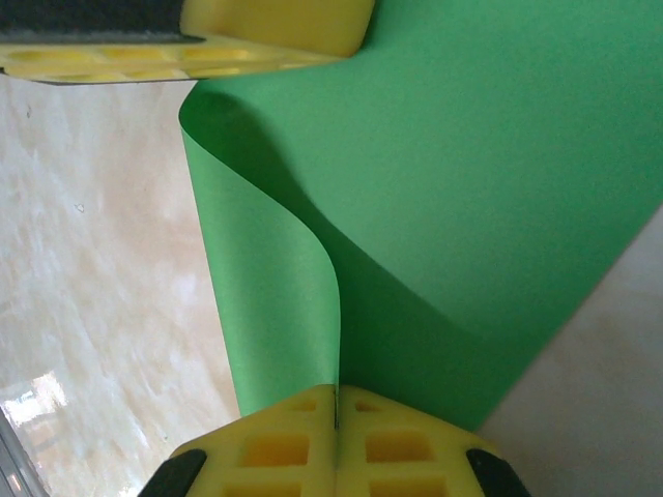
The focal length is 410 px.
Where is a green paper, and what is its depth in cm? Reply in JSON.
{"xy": [470, 166], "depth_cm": 7.0}
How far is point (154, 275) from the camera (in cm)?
13.4
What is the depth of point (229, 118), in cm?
10.0
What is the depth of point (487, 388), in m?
0.07
